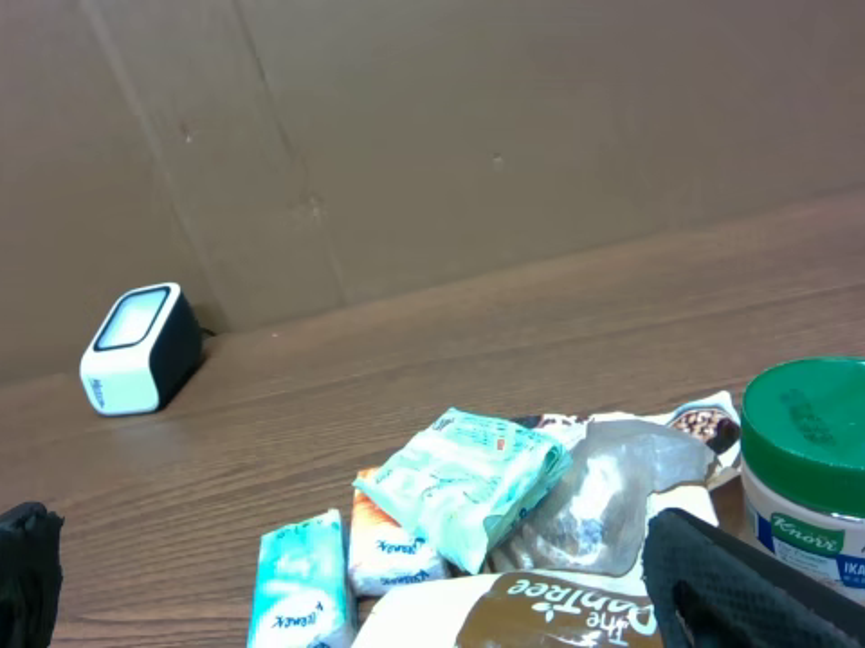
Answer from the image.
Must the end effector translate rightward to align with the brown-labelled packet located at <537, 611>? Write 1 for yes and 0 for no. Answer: 1
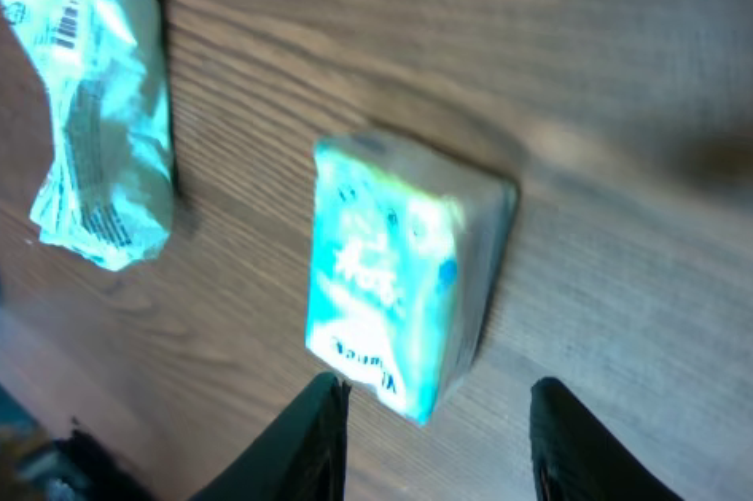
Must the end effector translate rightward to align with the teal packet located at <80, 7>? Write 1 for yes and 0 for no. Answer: 0
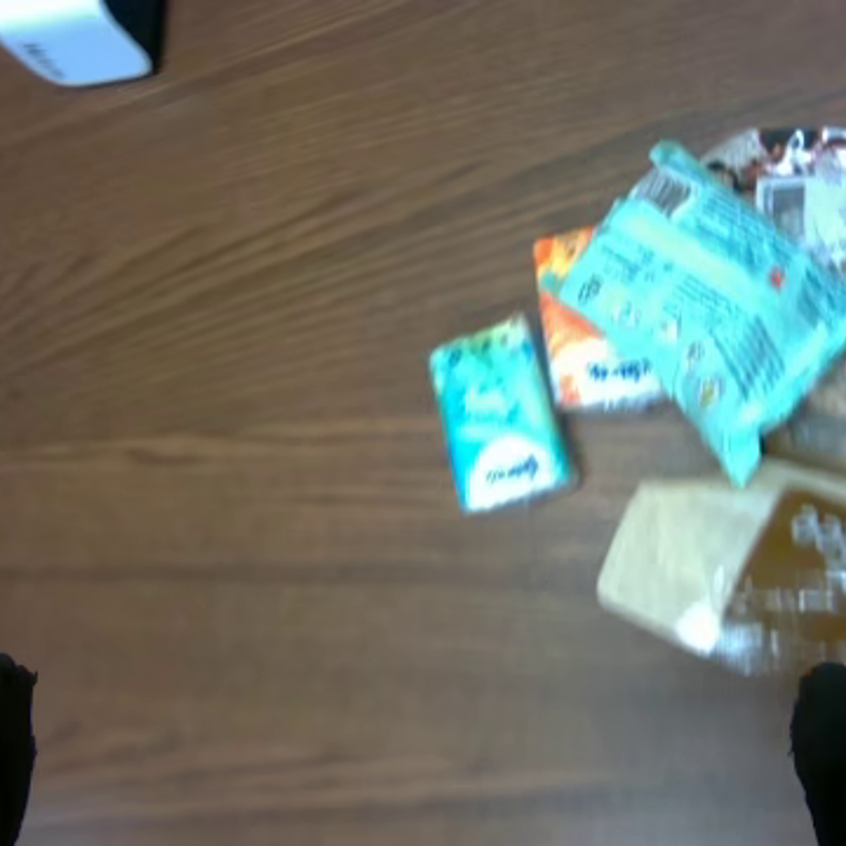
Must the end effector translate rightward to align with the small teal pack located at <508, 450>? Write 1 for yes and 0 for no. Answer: 1
